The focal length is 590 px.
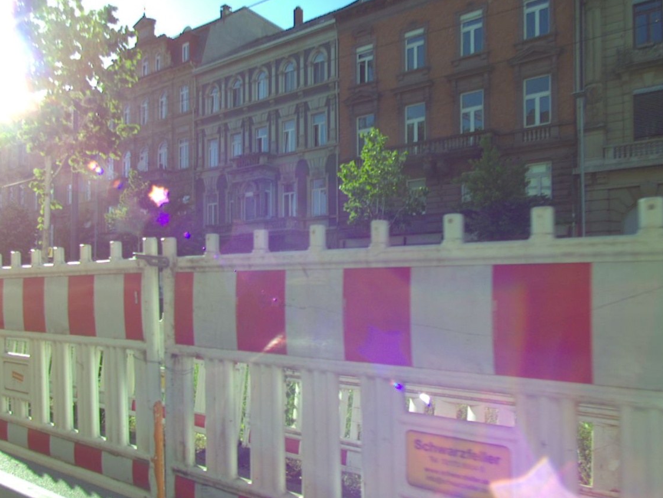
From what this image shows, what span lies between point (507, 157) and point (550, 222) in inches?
252

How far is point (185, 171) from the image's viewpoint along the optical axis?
41.5 m

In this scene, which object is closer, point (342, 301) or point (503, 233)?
point (503, 233)

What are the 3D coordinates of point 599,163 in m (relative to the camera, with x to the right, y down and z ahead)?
(10.82, -3.37, 26.30)

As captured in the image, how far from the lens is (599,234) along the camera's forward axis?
26490mm

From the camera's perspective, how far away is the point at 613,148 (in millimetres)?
26018

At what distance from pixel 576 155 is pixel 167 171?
31817mm

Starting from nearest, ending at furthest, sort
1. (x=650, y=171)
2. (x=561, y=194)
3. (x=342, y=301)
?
(x=650, y=171) < (x=561, y=194) < (x=342, y=301)

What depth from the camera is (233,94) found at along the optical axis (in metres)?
1.89

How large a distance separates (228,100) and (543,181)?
2835 centimetres

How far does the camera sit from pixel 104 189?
4478 centimetres

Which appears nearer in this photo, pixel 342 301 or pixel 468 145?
pixel 468 145

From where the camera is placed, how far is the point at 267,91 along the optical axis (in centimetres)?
184

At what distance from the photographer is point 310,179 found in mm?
35100

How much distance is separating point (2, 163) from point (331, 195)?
1629 inches

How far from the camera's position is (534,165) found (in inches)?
1123

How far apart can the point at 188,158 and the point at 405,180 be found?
28686 millimetres

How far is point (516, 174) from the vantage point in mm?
28594

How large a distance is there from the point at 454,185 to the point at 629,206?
294 inches

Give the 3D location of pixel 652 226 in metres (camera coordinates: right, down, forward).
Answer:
(12.69, -0.85, 25.97)

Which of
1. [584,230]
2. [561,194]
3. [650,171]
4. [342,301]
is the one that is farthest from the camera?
[342,301]

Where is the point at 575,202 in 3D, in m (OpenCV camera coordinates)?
(10.26, -1.92, 27.22)

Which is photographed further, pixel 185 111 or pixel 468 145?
pixel 468 145
